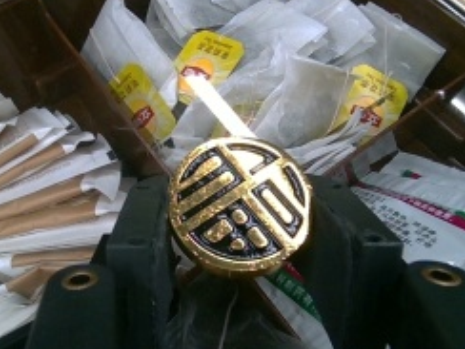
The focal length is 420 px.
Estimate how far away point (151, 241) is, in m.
0.072
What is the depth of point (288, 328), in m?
0.112
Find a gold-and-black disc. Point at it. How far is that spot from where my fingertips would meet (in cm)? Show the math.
Where the fingertips would meet: pixel (234, 201), depth ≈ 11.2 cm
Gold-and-black disc: pixel (218, 206), depth ≈ 8.8 cm
Ahead = object depth - fingertip depth = 8.8 - 11.2 = -2.4 cm
Right of the fingertips ≈ -0.5 cm
Down from the fingertips ≈ 0.0 cm
Straight-line distance = √(ahead² + right² + down²) = √((-2.4)² + (-0.5)² + 0.0²) = 2.5 cm
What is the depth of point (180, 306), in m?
0.115
